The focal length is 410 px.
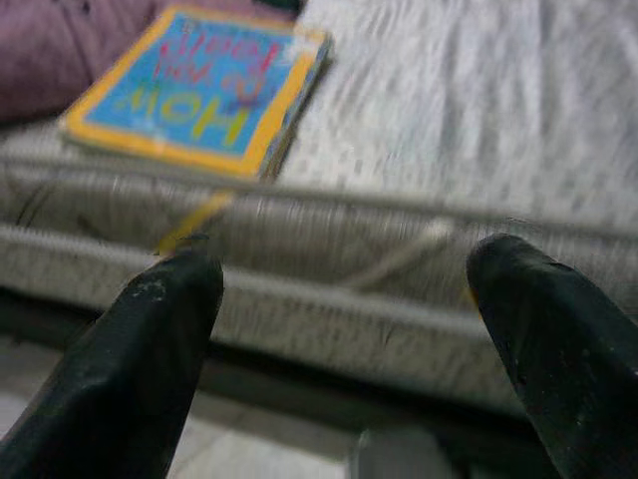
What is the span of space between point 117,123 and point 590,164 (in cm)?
34.3

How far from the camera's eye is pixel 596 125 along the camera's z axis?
0.29 meters

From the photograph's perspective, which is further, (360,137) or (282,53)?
(282,53)

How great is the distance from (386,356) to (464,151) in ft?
0.58

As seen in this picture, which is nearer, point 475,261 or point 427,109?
point 475,261

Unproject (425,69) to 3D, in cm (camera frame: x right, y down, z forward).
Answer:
(9.2, -15.3, 36.2)

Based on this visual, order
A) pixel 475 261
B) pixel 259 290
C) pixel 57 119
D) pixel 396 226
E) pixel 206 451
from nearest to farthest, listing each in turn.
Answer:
pixel 475 261, pixel 396 226, pixel 259 290, pixel 57 119, pixel 206 451

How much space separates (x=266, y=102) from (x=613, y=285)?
270 mm

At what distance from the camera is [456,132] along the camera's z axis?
30.2 cm

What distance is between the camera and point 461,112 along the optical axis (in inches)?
12.44

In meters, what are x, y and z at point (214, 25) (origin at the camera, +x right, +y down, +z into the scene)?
(-0.104, -0.208, 0.390)

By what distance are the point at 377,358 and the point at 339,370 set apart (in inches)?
2.69

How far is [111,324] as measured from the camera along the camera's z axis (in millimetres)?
62

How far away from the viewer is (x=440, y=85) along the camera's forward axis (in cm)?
34.3

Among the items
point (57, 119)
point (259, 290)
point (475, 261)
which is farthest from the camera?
point (57, 119)

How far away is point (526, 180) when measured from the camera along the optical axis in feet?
0.86

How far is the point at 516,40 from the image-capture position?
377 millimetres

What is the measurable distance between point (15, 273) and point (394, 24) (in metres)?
0.49

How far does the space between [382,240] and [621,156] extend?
16.8 centimetres

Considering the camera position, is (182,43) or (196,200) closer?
(196,200)

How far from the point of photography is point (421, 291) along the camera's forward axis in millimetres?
266

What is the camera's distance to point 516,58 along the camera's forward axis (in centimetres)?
35.7

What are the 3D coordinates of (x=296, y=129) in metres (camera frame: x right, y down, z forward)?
(-0.021, -0.090, 0.326)
